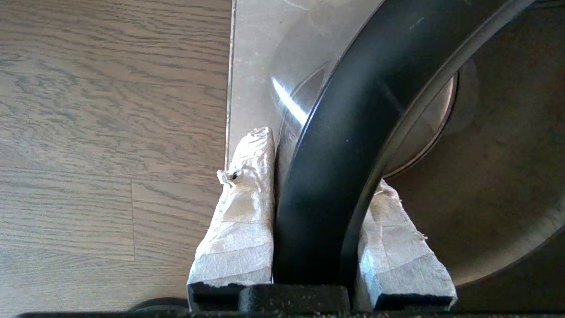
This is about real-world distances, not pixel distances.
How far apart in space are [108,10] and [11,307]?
19.33 inches

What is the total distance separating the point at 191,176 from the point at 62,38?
0.780ft

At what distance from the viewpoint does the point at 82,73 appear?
390 millimetres

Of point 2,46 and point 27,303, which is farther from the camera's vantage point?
point 27,303

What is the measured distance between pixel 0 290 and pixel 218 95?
47.4 cm

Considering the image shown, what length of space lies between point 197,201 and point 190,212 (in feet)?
0.07

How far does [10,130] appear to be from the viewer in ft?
1.35

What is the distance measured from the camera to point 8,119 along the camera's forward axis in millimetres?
408

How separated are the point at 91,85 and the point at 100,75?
1.8cm

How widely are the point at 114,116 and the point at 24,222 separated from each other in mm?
222

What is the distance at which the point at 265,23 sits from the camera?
37.7 centimetres

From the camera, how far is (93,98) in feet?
1.31

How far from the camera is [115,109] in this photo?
0.40 m

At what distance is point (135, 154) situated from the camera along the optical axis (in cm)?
41.7

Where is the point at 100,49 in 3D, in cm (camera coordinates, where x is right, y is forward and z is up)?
(-23.1, 38.3, 13.9)

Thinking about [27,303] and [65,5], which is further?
[27,303]

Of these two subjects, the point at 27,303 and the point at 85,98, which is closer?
the point at 85,98

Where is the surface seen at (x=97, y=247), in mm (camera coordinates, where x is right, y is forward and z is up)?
(-277, 453, -132)

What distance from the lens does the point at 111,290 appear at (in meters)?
0.47

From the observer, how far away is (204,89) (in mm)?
396

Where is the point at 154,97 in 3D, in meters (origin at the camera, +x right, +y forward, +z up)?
(-0.167, 0.398, 0.079)
